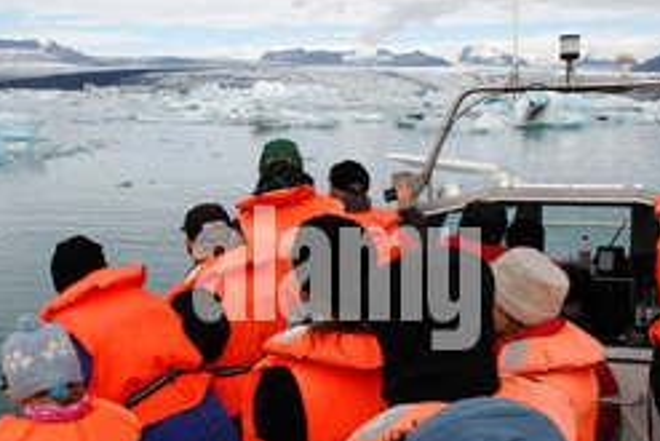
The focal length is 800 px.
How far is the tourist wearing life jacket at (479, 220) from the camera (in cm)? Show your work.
Endpoints: (488, 202), (488, 262)
Physical size ≈ 23.8 cm
Apparent size = 262 − 202 = 60 px
Depth = focal length × physical size ÷ apparent size = 800 × 23.8 ÷ 60 = 317.3 cm
